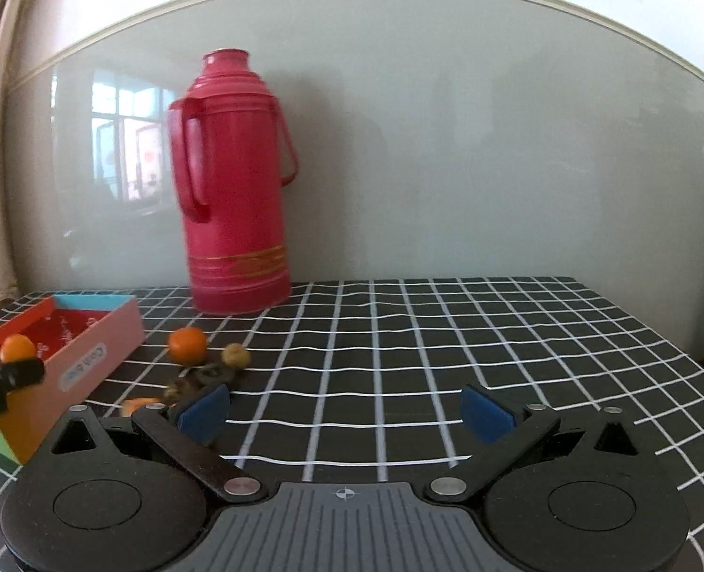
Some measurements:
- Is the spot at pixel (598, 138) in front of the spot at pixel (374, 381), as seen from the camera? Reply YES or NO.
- NO
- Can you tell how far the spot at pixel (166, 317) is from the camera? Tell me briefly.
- Looking through the camera, the spot at pixel (166, 317) is about 44.3cm away.
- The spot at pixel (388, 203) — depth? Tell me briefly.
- From the viewpoint of this photo, the spot at pixel (388, 203) is 55.0cm away.
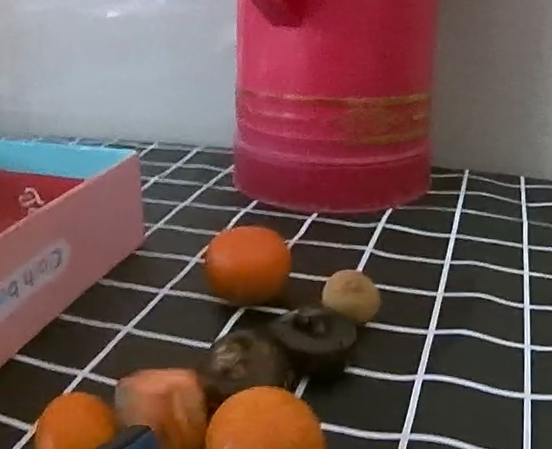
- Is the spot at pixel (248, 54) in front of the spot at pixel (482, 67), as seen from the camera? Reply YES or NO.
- YES
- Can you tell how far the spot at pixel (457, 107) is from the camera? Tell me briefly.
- Looking through the camera, the spot at pixel (457, 107) is about 52.2cm away.
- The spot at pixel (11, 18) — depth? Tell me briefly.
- From the viewpoint of this photo, the spot at pixel (11, 18) is 64.2cm away.
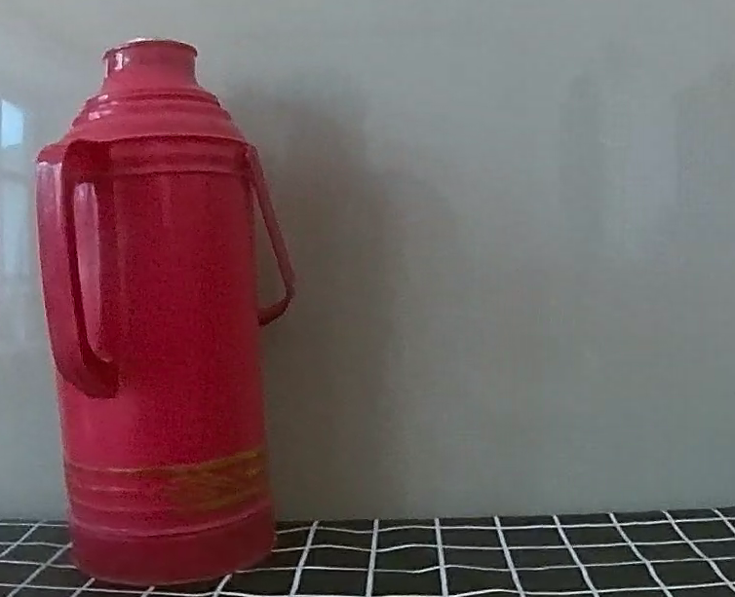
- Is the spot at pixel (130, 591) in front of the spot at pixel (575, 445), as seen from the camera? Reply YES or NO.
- YES
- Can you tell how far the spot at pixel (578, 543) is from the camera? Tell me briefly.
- Looking through the camera, the spot at pixel (578, 543) is about 48.4cm away.
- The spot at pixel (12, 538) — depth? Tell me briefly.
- From the viewpoint of this photo, the spot at pixel (12, 538) is 51.4cm away.
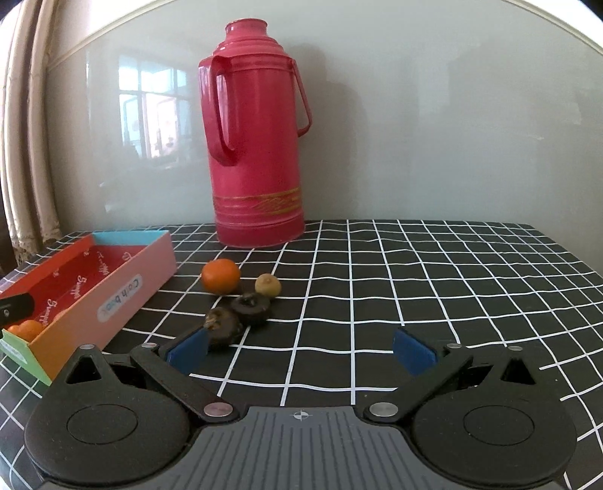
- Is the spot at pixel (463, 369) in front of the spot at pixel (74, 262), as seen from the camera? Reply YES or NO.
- YES
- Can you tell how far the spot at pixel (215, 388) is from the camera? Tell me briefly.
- Looking through the camera, the spot at pixel (215, 388) is about 18.5cm away.
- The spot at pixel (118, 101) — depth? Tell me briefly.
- From the viewpoint of this photo, the spot at pixel (118, 101) is 48.6cm away.
